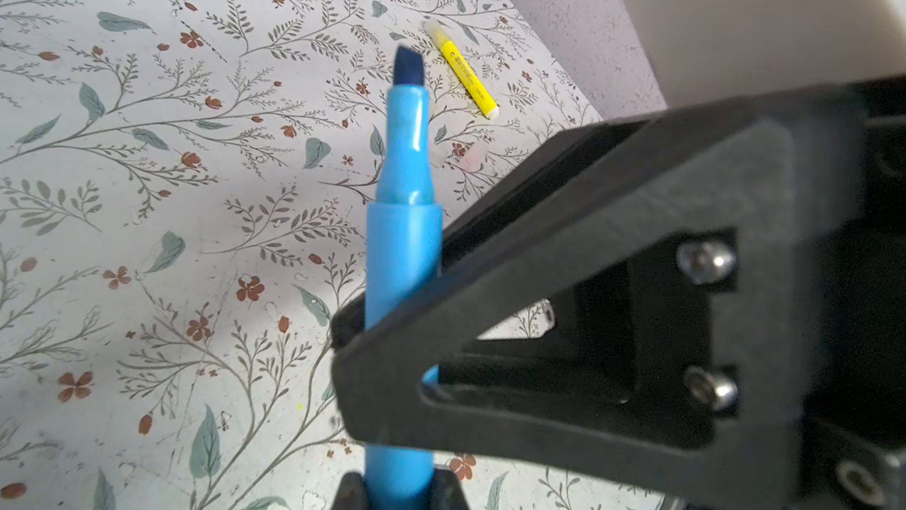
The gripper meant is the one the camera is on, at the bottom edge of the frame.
Query: remaining end effector advance to the blue pen at (x=402, y=213)? (Unit: inches) Leave out the unit.
Result: 0.4
Query: quick check: the yellow pen at (x=467, y=77) left or right of the tool tip
Result: right
Query: How much should the claw move across and up or down to aim at the blue pen at (x=402, y=213)? (Unit: inches) Leave out the unit. Count right and down as positive.
Result: [+0.0, -2.4]
